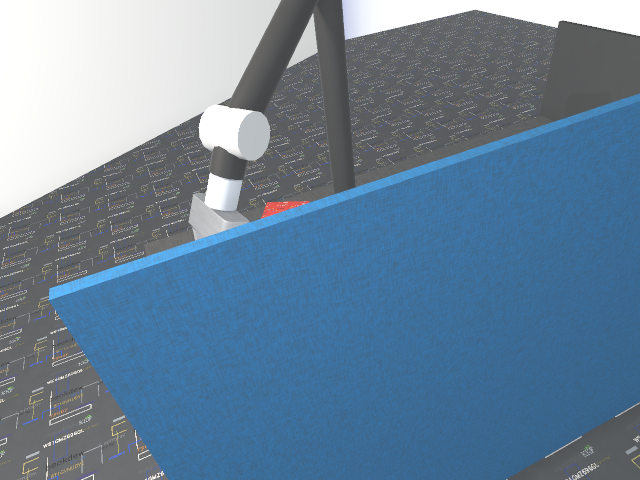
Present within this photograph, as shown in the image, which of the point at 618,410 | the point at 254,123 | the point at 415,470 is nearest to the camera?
the point at 254,123

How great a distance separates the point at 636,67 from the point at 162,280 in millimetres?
1734

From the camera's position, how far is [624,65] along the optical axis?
1.566 metres

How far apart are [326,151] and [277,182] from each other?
0.513 m

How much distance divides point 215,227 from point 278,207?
2.811 ft

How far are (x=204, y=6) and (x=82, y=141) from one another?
1.595 metres

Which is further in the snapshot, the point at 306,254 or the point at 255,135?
the point at 255,135

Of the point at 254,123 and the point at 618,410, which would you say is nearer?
the point at 254,123

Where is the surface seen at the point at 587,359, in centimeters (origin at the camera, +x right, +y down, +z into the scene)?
(69.1, 30.9, 116.6)

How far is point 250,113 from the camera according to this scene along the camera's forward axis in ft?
2.230

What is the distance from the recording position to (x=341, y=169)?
1075mm

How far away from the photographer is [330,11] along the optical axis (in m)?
0.861

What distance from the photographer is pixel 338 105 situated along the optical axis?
0.977 meters

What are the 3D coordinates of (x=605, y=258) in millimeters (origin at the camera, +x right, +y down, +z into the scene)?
(577, 37, 913)

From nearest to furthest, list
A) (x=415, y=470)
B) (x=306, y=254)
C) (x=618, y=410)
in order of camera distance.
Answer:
(x=306, y=254), (x=415, y=470), (x=618, y=410)

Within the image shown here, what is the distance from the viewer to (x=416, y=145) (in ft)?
10.691

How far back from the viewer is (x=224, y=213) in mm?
737

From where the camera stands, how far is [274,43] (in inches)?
29.02

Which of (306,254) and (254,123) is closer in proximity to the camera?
(306,254)

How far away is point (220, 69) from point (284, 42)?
383.1 cm

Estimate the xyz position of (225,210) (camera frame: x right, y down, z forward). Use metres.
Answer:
(-0.155, -0.048, 0.740)

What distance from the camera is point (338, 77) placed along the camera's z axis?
37.02 inches

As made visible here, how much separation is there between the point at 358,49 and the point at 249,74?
5.020 metres
